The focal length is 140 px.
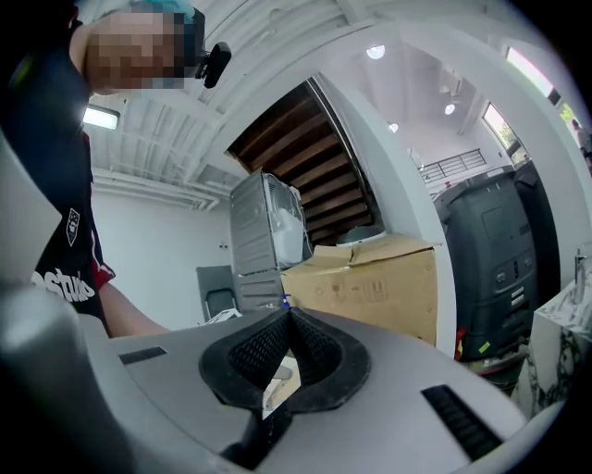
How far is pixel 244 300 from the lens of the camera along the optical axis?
1.074 m

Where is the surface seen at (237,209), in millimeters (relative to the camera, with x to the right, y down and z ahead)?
(-526, -246, 1198)

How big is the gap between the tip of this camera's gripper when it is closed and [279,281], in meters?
0.816

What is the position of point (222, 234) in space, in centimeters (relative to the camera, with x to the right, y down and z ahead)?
(-145.8, -4.3, 260.7)

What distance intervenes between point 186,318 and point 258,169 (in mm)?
2284

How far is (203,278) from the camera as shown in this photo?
1927 mm

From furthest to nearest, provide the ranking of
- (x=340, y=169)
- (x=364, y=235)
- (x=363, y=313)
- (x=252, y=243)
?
(x=340, y=169), (x=364, y=235), (x=252, y=243), (x=363, y=313)

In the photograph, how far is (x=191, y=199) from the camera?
2016mm

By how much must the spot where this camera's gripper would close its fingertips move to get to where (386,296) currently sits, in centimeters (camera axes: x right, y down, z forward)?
(25.1, 10.8, 21.3)

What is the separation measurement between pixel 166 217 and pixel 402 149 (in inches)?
116.92

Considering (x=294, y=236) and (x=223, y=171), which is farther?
(x=223, y=171)

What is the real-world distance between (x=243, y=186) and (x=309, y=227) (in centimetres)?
151.1

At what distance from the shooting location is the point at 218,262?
7.781 ft

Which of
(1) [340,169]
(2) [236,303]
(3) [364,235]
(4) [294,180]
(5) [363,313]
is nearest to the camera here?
(5) [363,313]

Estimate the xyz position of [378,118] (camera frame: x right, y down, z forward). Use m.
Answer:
(0.438, -0.623, 0.534)

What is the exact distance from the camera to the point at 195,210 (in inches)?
89.47

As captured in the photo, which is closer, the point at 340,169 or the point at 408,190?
the point at 408,190

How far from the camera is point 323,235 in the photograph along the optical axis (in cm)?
250.1

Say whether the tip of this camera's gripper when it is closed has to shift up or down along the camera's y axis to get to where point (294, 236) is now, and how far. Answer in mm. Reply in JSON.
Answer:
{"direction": "up", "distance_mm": 55}

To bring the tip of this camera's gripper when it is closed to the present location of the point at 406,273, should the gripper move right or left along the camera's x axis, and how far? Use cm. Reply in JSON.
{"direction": "right", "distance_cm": 28.6}

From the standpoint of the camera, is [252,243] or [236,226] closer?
[252,243]

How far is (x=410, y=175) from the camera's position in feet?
1.529

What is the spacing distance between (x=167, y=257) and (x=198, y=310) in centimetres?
95.1

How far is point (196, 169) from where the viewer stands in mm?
1594

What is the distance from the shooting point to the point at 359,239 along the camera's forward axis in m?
1.194

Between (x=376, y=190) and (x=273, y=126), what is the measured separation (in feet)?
4.643

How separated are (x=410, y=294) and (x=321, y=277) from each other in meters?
0.258
